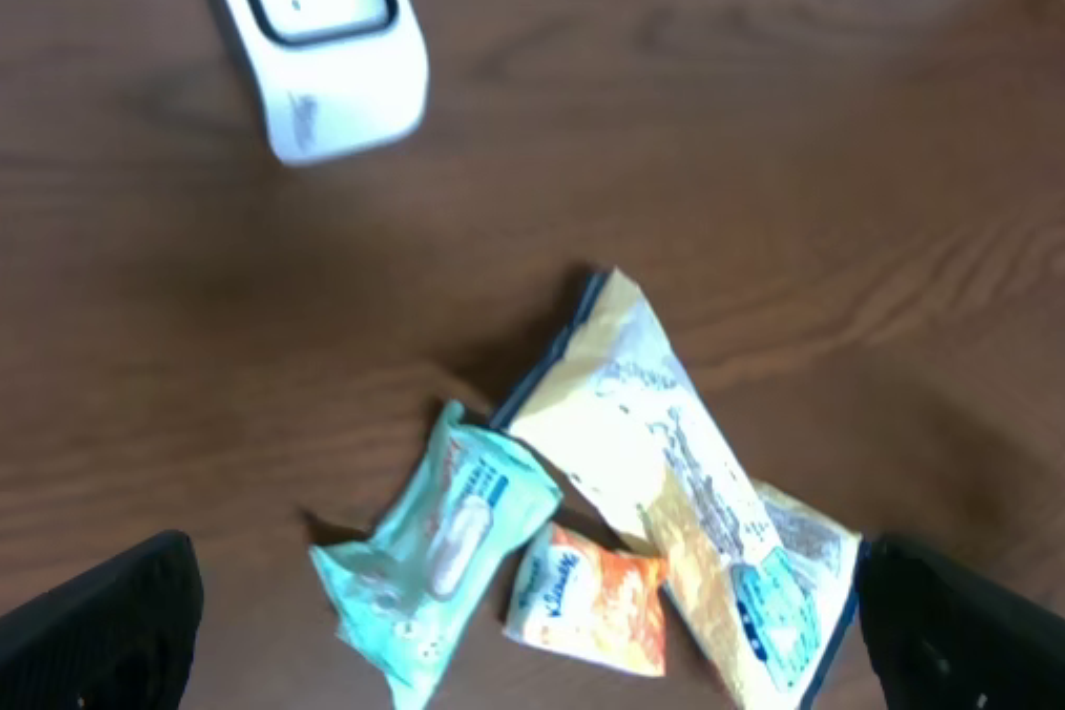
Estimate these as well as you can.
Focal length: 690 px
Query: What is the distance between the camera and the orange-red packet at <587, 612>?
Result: 29.2 cm or so.
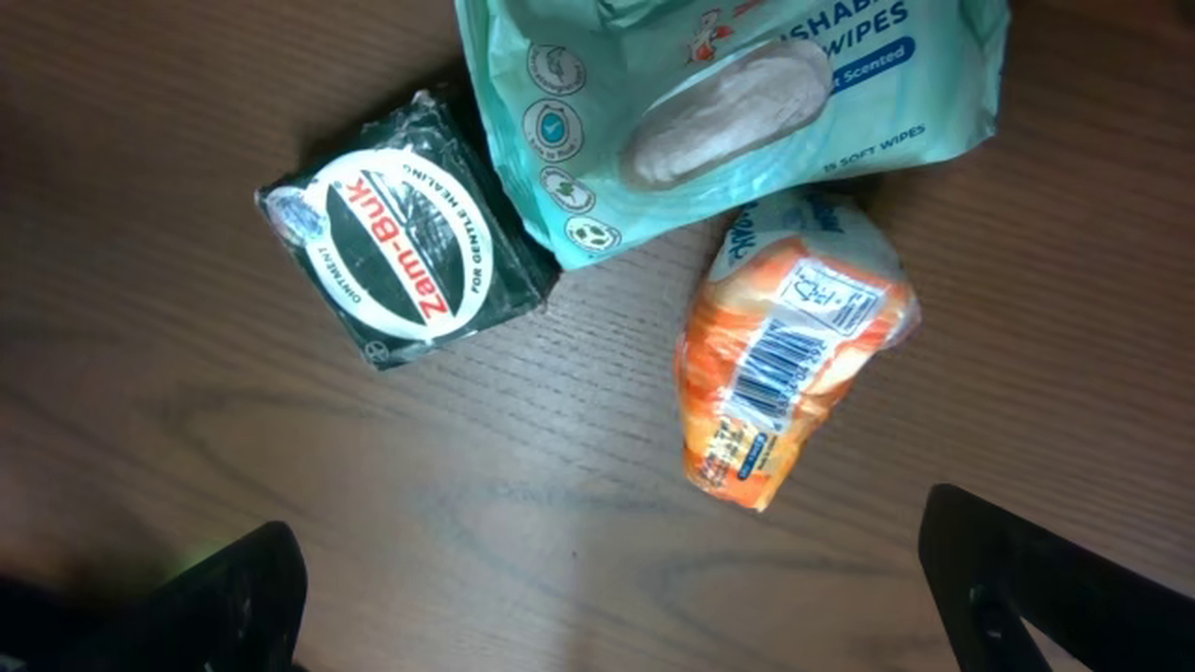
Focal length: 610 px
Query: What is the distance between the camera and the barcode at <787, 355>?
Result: 13.3 cm or so.
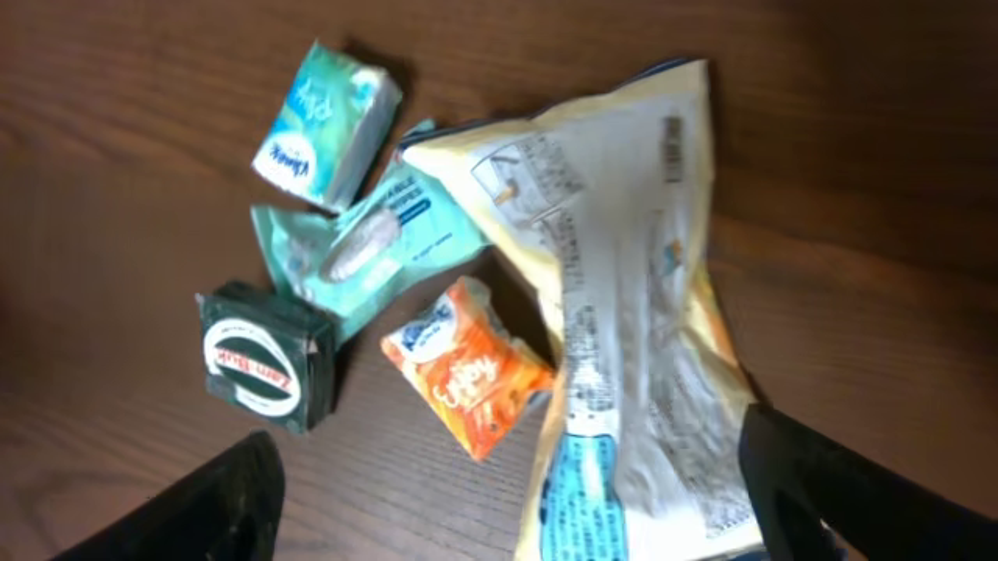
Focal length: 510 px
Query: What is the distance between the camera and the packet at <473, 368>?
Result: 21.5 cm or so.
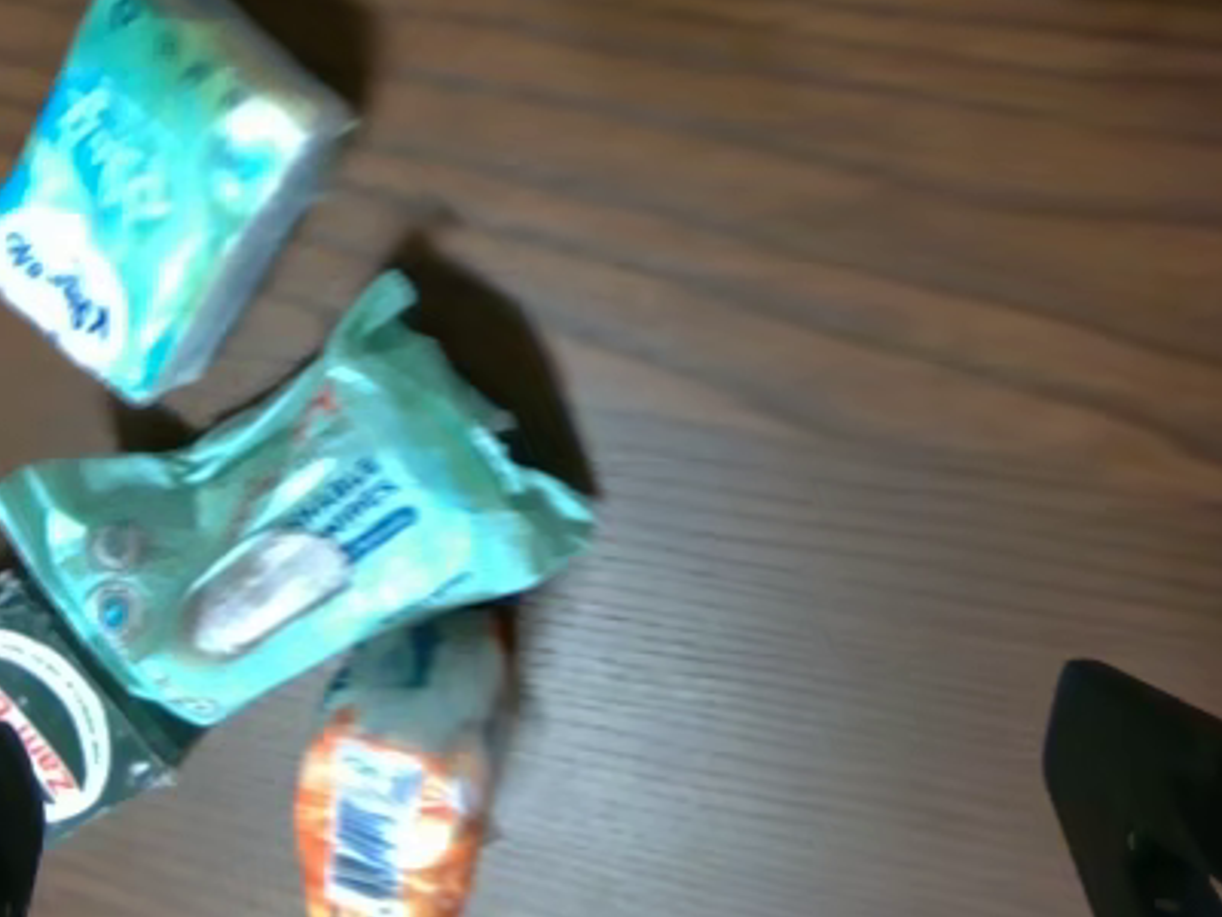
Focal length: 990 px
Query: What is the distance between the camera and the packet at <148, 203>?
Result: 18.4 cm or so.
